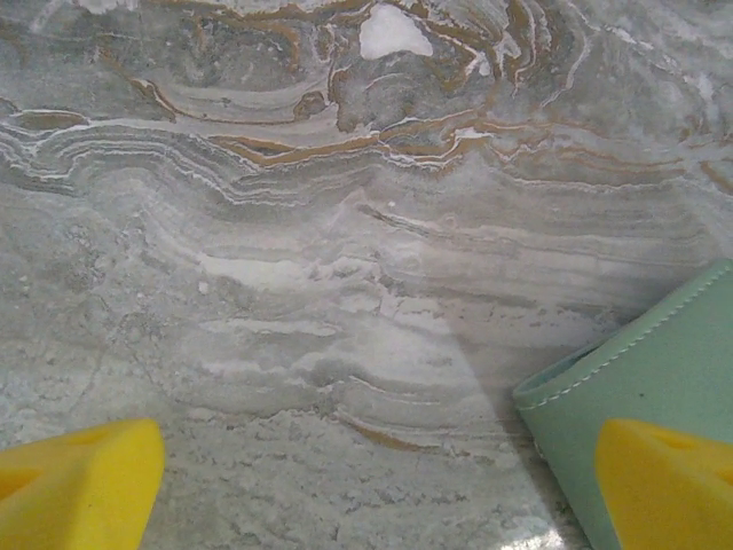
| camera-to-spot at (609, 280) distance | 13.0 centimetres. |
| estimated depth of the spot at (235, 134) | 11.9 centimetres. |
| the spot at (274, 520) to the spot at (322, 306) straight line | 5.2 centimetres. |
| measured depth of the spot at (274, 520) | 10.6 centimetres. |
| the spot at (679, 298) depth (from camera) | 11.1 centimetres. |
